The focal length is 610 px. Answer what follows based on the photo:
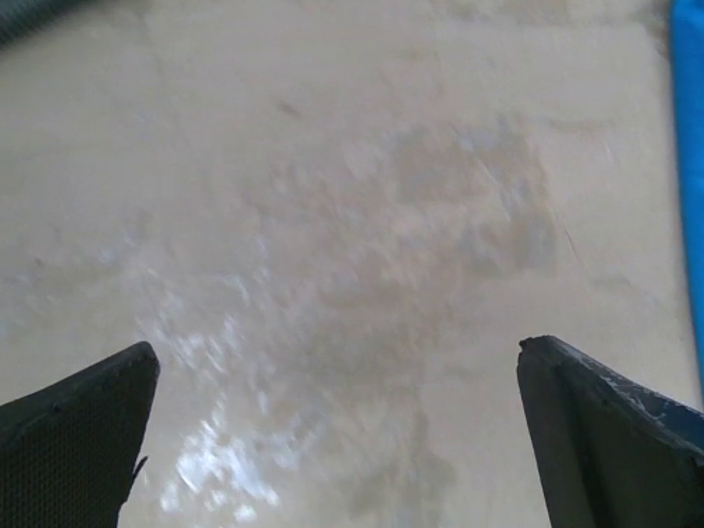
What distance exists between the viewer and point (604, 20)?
0.306 m

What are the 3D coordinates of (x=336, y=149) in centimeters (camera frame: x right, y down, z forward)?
(-0.7, -5.5, 29.1)

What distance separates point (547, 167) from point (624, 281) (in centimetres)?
6.5

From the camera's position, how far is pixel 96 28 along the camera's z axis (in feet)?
0.995

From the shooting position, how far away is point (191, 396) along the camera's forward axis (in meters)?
0.269

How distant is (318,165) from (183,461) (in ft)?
0.478

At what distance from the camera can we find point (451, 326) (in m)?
0.275

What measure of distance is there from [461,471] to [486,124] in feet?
0.536

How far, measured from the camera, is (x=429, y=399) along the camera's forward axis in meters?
0.268

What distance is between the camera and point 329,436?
10.45 inches

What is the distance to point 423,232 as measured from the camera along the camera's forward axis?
28.3 centimetres

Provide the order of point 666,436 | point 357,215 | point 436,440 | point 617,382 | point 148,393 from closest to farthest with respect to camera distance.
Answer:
point 666,436 → point 617,382 → point 148,393 → point 436,440 → point 357,215

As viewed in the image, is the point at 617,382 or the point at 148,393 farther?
the point at 148,393

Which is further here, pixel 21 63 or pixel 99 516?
pixel 21 63

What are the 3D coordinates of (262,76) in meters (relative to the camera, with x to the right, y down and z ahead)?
(-0.044, -0.093, 0.299)

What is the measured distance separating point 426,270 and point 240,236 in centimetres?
8.7

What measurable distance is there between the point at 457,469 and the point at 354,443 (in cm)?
4.6

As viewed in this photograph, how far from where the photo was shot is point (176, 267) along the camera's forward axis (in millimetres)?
280

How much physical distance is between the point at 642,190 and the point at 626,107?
0.044 meters

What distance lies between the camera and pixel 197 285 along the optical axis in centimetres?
27.8

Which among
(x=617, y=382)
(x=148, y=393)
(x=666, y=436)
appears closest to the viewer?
(x=666, y=436)

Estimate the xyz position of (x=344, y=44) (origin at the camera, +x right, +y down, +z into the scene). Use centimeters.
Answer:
(-0.3, -11.1, 30.2)
